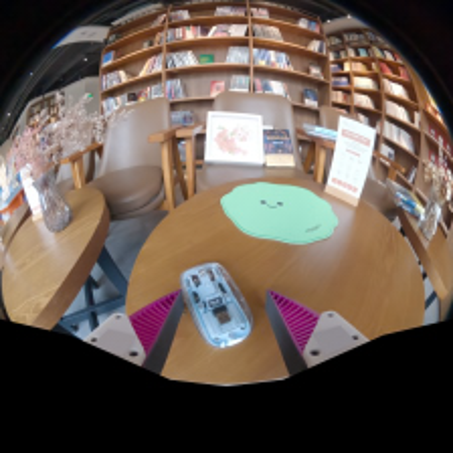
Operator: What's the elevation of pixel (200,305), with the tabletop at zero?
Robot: 0.7 in
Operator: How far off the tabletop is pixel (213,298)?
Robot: 0.7 in
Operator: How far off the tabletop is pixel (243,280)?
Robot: 0.0 in
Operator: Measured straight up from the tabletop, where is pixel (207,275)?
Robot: 0.8 in
